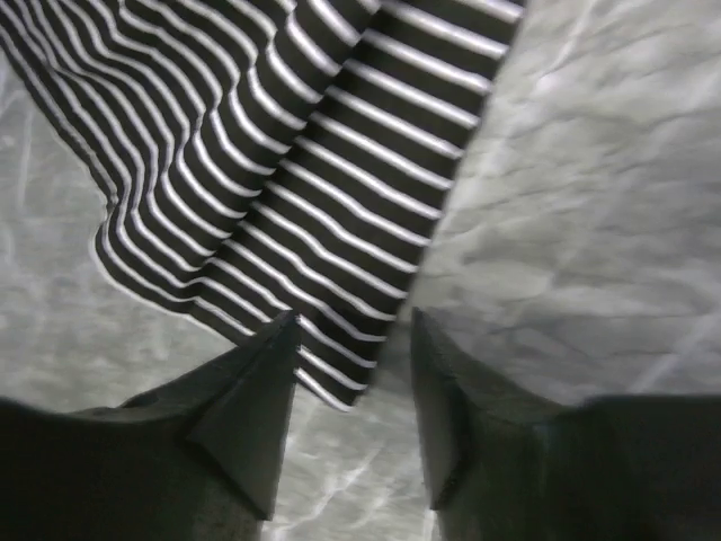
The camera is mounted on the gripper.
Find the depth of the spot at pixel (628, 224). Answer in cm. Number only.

12.2

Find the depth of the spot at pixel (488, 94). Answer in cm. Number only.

12.7

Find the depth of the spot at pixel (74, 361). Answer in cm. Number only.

22.8

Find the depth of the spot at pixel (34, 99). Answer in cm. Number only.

18.6

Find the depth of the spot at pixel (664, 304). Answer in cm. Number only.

12.3

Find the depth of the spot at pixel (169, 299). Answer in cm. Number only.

17.4

